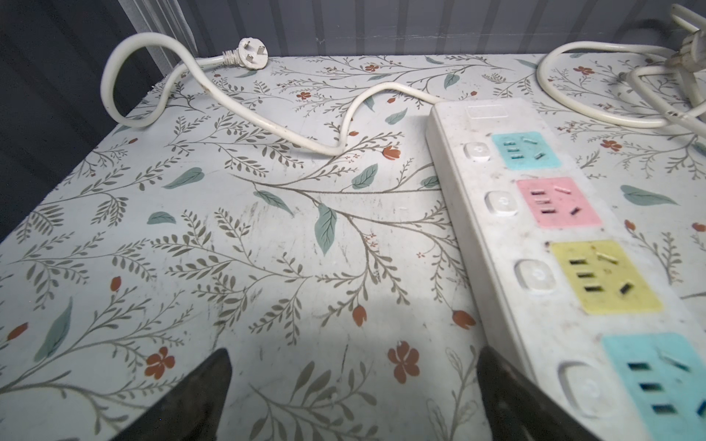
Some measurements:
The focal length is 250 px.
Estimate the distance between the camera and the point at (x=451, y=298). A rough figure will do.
14cm.
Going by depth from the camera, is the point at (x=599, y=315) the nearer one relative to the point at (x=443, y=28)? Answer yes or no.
Yes.
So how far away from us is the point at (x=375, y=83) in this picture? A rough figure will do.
28cm.
